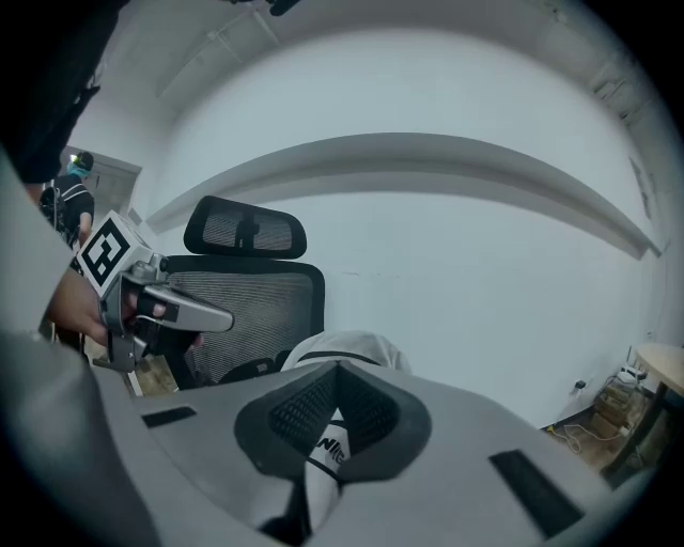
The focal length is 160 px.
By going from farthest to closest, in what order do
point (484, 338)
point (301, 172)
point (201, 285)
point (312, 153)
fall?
1. point (301, 172)
2. point (312, 153)
3. point (484, 338)
4. point (201, 285)

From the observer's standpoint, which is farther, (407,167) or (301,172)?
(301,172)

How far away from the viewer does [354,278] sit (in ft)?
2.007

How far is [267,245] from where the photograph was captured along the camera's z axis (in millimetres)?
465

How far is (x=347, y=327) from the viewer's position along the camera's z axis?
0.618m

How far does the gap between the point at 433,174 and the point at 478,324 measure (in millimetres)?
586

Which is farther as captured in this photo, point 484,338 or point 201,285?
point 484,338

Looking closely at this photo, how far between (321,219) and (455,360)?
0.775 metres

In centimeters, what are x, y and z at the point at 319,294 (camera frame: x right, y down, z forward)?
(-8.5, 7.1, 57.7)

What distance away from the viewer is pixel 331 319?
25.12 inches

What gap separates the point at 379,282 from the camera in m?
0.584

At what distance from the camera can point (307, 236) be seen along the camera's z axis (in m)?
0.667

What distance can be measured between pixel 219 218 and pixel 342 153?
1.660ft

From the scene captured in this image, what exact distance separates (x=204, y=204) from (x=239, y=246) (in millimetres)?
148

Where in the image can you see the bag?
[345,347]

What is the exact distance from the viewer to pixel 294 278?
20.82 inches

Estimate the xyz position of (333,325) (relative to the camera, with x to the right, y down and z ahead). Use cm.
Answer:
(-3.4, 20.5, 63.5)

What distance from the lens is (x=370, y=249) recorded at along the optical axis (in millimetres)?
593
